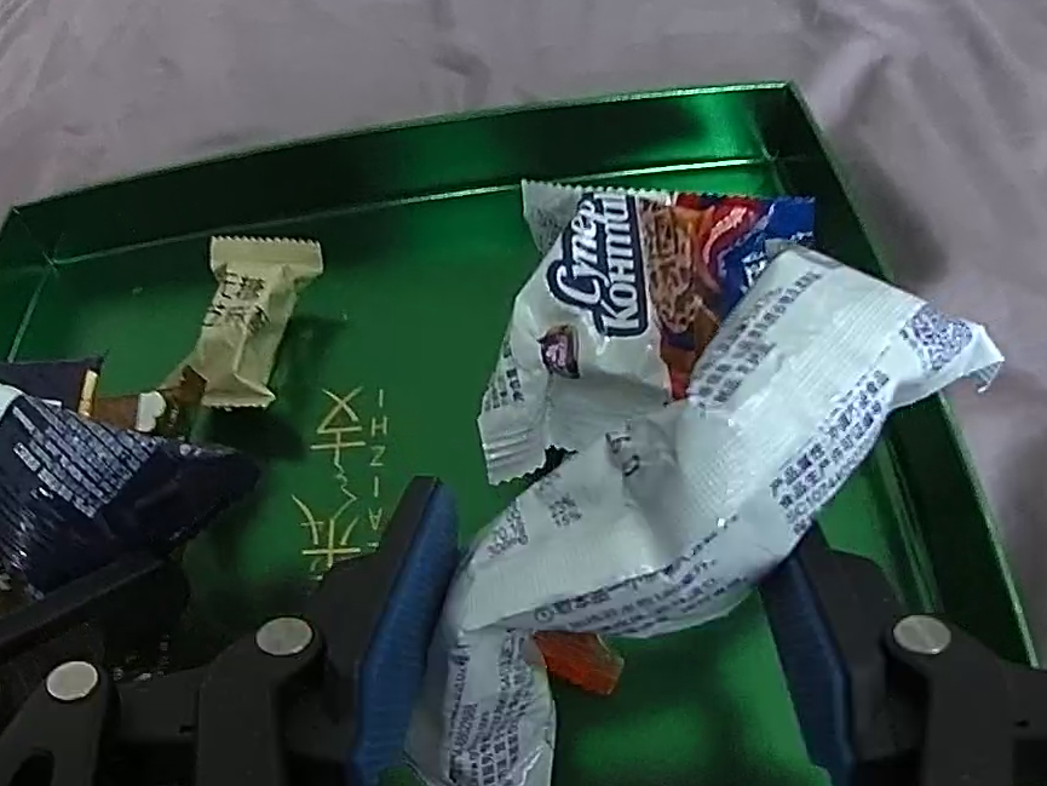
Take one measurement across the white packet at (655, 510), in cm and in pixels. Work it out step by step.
Physical span: about 2.9 cm
Edge pixels: (589, 446), (743, 597)
Span in the image = sqrt((743 - 589)^2 + (597 - 446)^2) = 216 px
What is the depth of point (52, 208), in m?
0.23
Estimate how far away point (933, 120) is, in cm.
23.5
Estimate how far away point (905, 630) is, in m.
0.08
